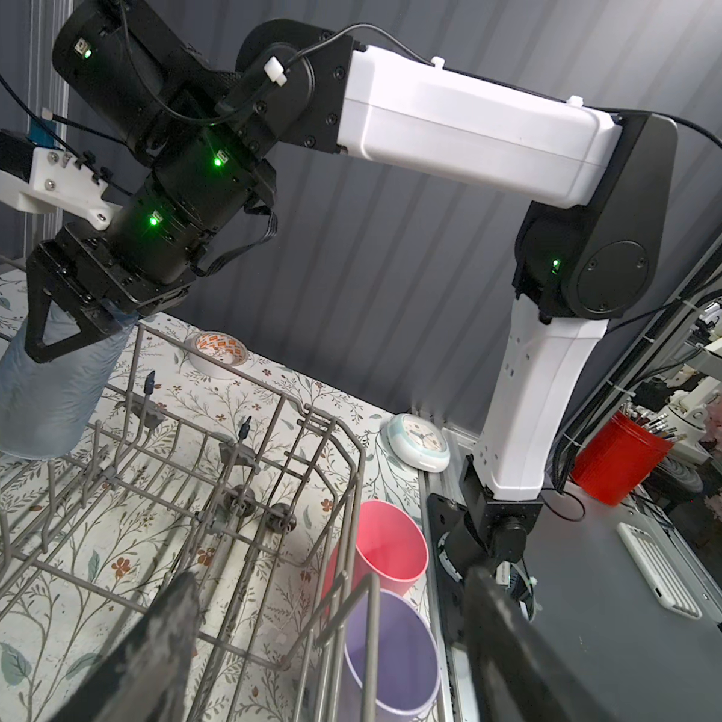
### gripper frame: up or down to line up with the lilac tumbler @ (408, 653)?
Down

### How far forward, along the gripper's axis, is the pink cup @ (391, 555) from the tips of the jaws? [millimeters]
Approximately 229mm

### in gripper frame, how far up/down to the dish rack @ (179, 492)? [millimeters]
206mm down

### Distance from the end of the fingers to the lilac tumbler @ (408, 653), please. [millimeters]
Approximately 290mm

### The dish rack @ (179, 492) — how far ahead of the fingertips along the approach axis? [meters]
Approximately 0.250m

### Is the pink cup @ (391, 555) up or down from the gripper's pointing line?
Down

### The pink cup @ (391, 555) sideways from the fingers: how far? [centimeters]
6.7cm right

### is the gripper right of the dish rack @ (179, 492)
Yep

